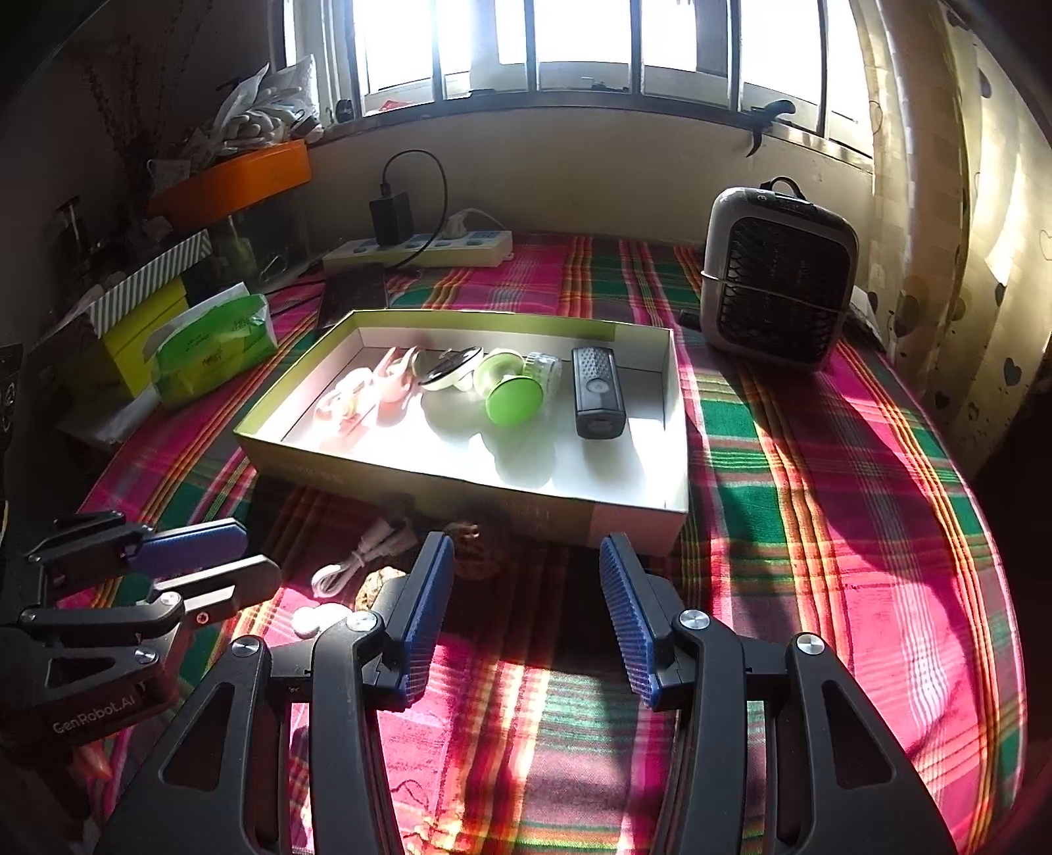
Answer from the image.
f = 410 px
Operator: If this photo were rotated 180 degrees, which side would the green tissue pack be on, right or left? Format: JSON
Robot: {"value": "right"}
Operator: If the image were wrongly displayed as its mirror image, which way would one look from the black remote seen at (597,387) to find the green tissue pack, left or right? Format: JSON
Robot: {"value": "right"}
